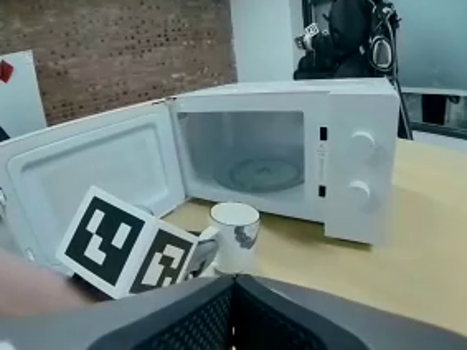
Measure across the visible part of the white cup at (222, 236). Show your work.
Actual size ≈ 7.7 cm
Edge pixels: (202, 233), (256, 242)
Size in the image = √((256 − 202)² + (242 − 233)²) = 55 px
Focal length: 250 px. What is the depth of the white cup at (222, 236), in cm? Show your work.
Depth = focal length × actual size ÷ size in the image = 250 × 7.7 ÷ 55 = 35.0 cm
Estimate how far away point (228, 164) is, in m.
0.602
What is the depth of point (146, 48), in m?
2.827
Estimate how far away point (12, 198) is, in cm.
28.5
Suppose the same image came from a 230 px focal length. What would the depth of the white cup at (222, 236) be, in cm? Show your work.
Depth = focal length × actual size ÷ size in the image = 230 × 7.7 ÷ 55 = 32.2 cm
